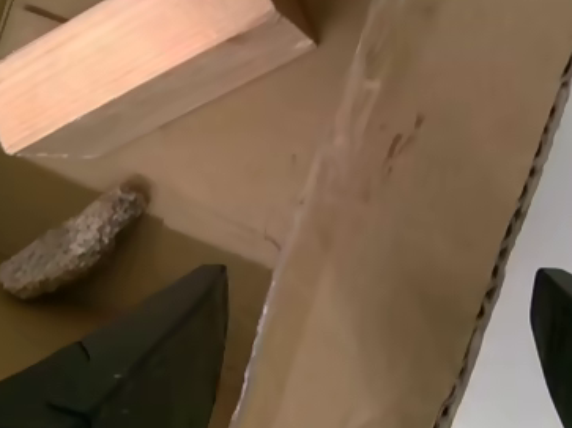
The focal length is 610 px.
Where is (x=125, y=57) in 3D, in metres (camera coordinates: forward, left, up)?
(0.226, 0.058, 0.058)

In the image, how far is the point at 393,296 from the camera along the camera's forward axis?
110 mm

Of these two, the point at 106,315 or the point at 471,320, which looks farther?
the point at 106,315

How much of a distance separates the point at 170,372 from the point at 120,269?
9.06 inches

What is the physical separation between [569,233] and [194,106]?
0.169 metres

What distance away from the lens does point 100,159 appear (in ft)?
0.999

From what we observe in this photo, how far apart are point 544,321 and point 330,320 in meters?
0.046

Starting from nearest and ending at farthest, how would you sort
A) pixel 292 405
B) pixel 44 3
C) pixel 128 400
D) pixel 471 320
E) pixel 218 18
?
pixel 128 400, pixel 471 320, pixel 292 405, pixel 218 18, pixel 44 3

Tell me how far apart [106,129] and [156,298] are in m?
0.186

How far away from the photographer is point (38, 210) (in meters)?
0.319

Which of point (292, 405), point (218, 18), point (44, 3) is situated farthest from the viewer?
point (44, 3)

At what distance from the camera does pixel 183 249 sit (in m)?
0.289

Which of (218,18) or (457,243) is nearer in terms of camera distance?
(457,243)

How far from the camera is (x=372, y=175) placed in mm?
129

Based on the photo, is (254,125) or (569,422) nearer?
(569,422)

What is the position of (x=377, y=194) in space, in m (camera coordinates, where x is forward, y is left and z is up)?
(0.125, -0.019, 0.004)

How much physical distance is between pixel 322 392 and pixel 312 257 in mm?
34

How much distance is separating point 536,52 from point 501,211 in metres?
0.025

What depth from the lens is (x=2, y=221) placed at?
0.328 meters

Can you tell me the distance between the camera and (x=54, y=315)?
0.286 metres

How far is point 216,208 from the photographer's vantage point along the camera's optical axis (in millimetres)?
282

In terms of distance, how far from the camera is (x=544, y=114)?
0.281 feet

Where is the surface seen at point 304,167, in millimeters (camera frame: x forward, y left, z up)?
(267, -9, 21)
